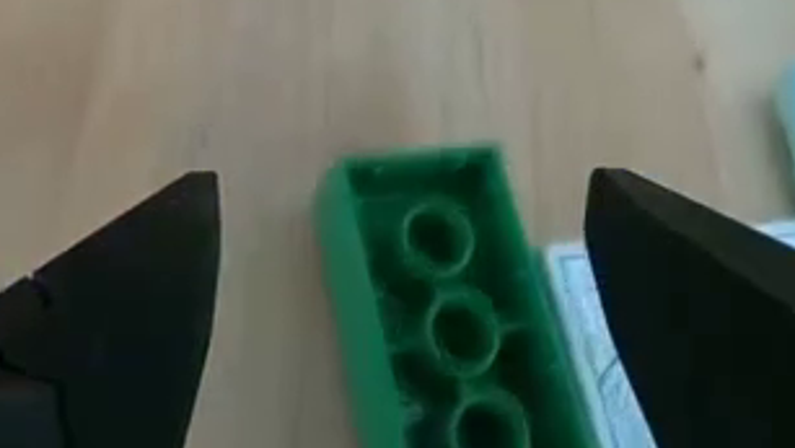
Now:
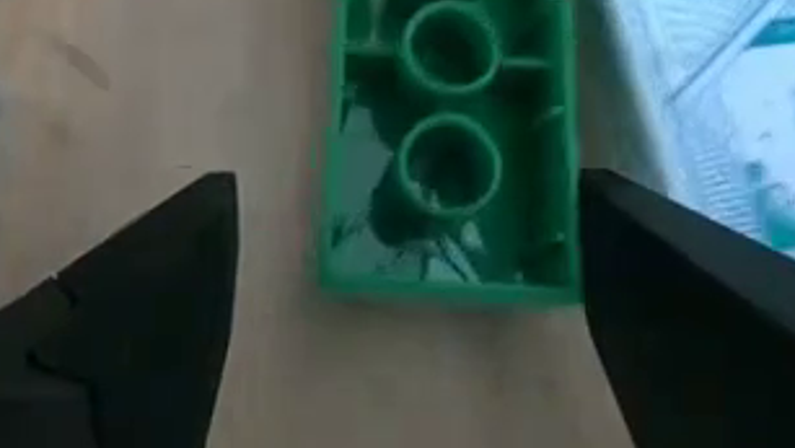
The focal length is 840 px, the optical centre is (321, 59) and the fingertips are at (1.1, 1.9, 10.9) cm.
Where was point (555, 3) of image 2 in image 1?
[524, 277]
